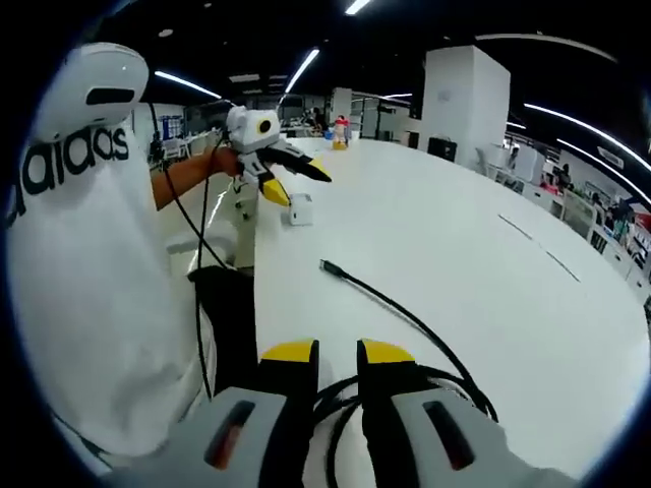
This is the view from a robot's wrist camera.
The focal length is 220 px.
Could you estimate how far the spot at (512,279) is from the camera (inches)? 9.4in.
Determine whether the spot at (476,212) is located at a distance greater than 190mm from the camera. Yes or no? Yes
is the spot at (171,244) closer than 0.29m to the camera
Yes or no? No
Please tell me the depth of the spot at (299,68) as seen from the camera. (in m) It's 4.033m away.
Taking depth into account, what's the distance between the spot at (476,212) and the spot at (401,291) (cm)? Roughly 38.1cm.
